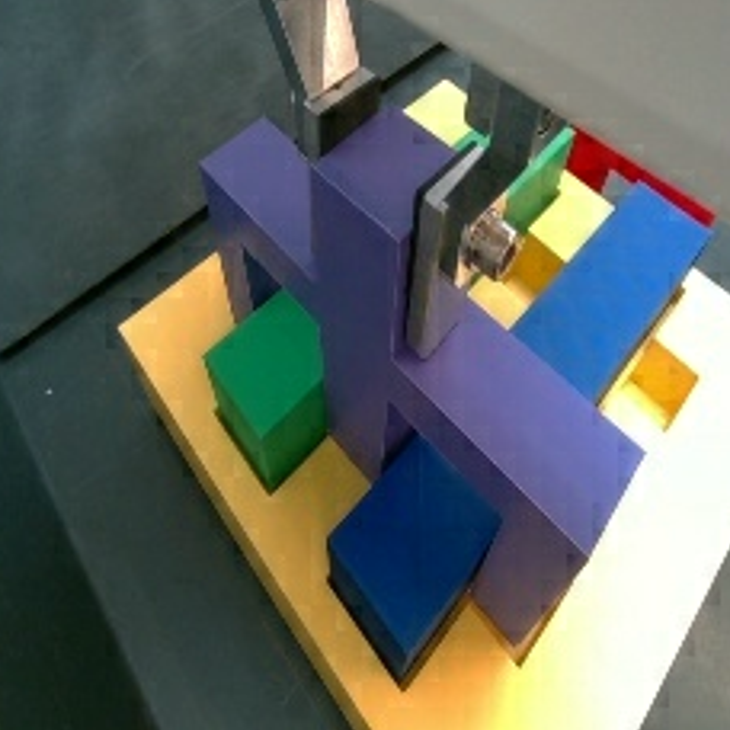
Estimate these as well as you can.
(1) How far into the scene is pixel (302, 705), counting from the camera? A rough figure will do.
Solution: Estimated at 21 centimeters.
(2) How far into the scene is pixel (712, 446), counting from the camera? A rough figure will do.
Solution: Estimated at 21 centimeters.
(3) How far into the scene is pixel (693, 238), counting from the camera? A rough figure will do.
Solution: Estimated at 23 centimeters.
